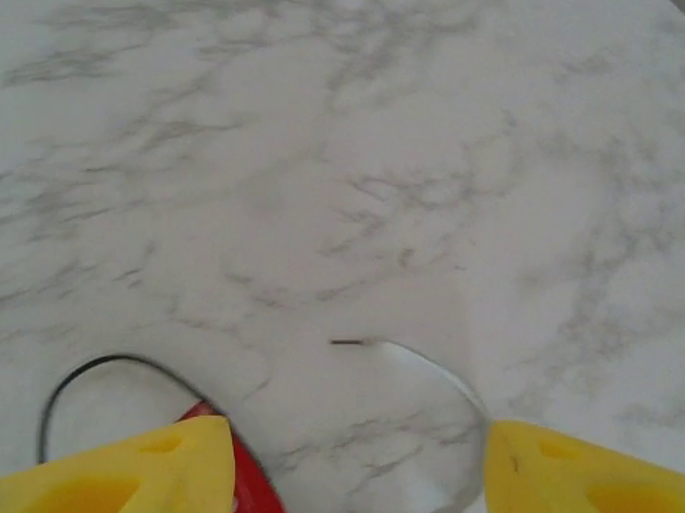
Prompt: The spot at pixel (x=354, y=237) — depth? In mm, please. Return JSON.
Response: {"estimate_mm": 343}

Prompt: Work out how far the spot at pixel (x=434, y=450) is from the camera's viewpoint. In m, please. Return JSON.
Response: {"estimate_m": 0.294}

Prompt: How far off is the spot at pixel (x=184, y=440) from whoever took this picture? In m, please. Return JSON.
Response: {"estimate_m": 0.081}

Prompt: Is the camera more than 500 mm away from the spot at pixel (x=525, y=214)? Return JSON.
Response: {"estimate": false}

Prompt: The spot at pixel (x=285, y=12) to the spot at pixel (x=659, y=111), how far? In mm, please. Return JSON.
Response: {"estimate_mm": 315}

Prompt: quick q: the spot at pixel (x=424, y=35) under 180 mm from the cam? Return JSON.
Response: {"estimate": false}

